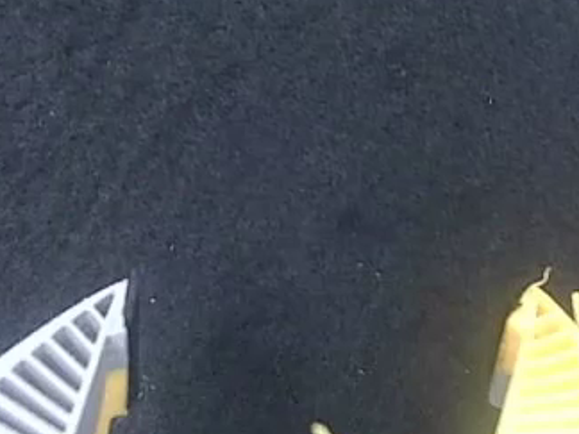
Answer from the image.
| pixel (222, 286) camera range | 18.8 cm |
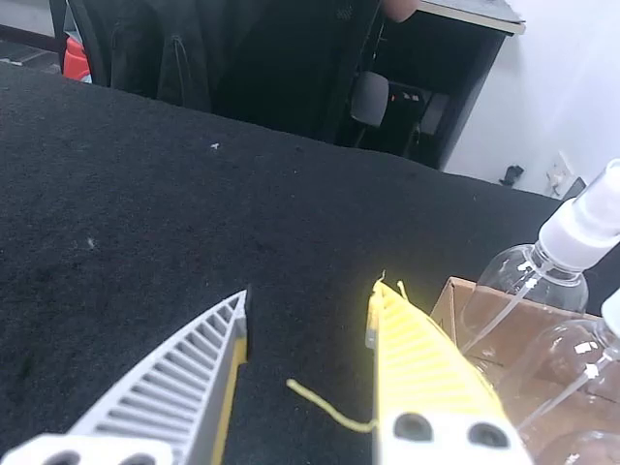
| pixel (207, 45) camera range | 64.7 cm |
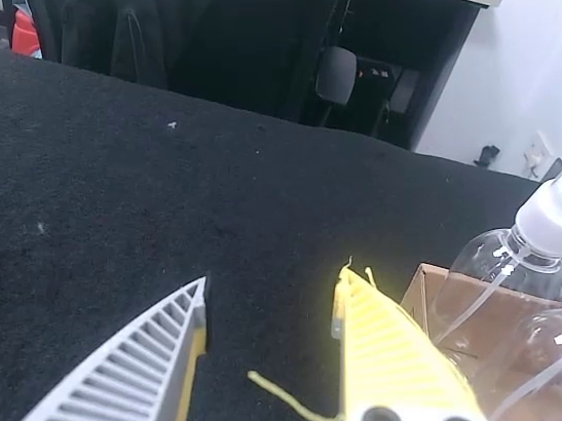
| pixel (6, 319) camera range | 27.7 cm |
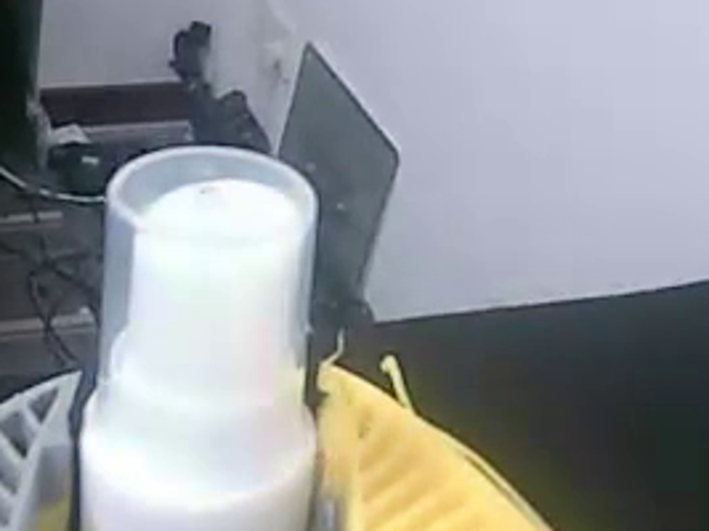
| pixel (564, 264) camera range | 122.6 cm |
